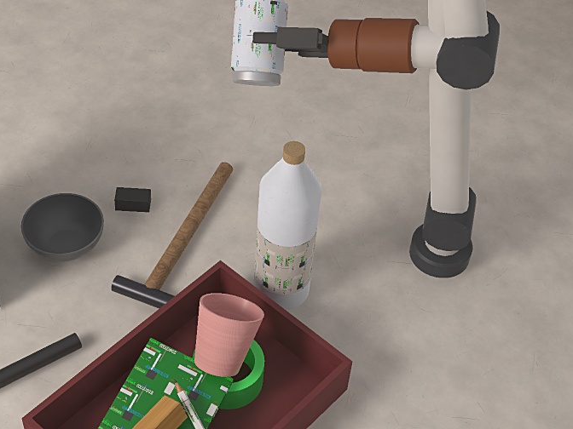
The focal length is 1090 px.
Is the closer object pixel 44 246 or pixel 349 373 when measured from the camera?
pixel 349 373

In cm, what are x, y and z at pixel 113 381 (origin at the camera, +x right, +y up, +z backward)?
(-25.0, -24.3, -157.5)

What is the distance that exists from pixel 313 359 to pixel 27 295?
1.485ft

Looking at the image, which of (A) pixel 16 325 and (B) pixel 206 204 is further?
(B) pixel 206 204

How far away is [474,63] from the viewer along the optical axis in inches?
55.03

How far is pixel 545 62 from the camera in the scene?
210.9 cm

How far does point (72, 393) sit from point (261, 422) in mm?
269

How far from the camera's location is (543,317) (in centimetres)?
170.6

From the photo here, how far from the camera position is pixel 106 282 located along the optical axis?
169.8cm

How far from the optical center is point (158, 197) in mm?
1820

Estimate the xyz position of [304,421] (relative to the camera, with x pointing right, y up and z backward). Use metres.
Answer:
(0.026, -0.290, -1.525)

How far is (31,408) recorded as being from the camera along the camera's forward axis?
1544 mm

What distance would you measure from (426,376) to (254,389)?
0.263 metres

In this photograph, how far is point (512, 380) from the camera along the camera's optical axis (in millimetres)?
1624

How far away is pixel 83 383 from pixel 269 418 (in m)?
0.266

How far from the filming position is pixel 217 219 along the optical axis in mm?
1797

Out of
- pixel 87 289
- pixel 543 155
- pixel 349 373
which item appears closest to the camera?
pixel 349 373
